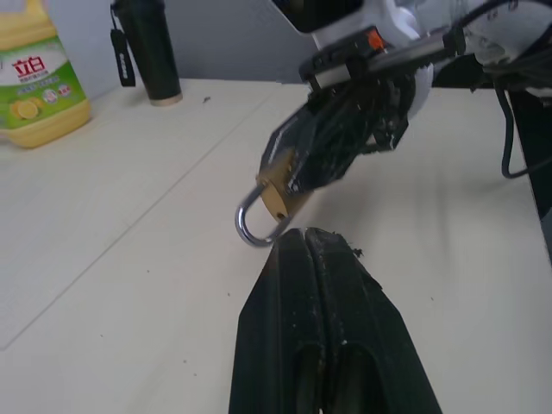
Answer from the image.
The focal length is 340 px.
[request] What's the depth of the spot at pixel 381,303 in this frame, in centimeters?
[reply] I'd estimate 6.6 cm.
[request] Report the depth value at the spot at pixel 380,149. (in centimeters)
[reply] Looks like 17.1 cm.
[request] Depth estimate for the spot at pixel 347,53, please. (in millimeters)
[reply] Around 148 mm.
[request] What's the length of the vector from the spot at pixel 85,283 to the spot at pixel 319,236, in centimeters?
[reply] It's about 30.2 cm.
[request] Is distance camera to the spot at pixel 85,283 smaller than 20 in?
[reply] yes
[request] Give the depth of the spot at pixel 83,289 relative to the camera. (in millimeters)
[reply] The depth is 309 mm.
